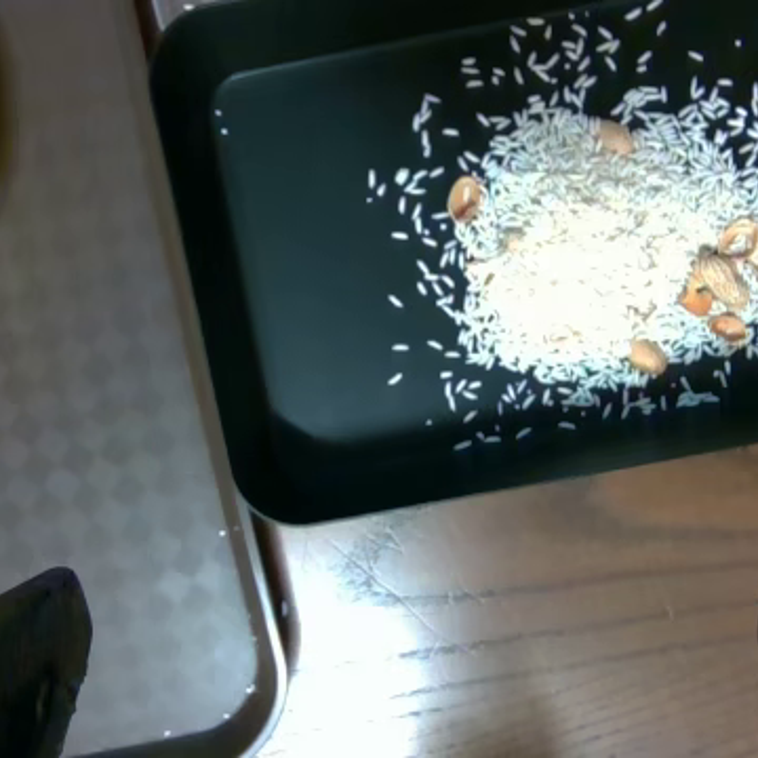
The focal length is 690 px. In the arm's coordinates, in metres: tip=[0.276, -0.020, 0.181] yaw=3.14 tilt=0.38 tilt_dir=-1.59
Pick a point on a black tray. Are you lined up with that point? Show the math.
Black tray: pixel (340, 453)
Going straight down, the gripper lands at: (409, 437)
Offset right in the image ≈ -0.029 m
Offset up in the image ≈ -0.007 m
Image right, in the arm's axes = (cos(yaw), sin(yaw)) = (cos(3.14), sin(3.14)) = (-1.000, 0.002)
Image up, in the arm's axes = (-sin(yaw), cos(yaw)) = (-0.002, -1.000)
Move = offset right × image right + offset up × image up = -0.029 × (-1.000, 0.002) + (-0.007) × (-0.002, -1.000) = (0.029, 0.007) m
Target = tip + move = (0.276, -0.020) + (0.029, 0.007) = (0.305, -0.013) m
Length of the move = √(0.029² + 0.007²) = 0.030 m
Lined up (within 0.02 m)? 0.030 ≥ 0.02, so no
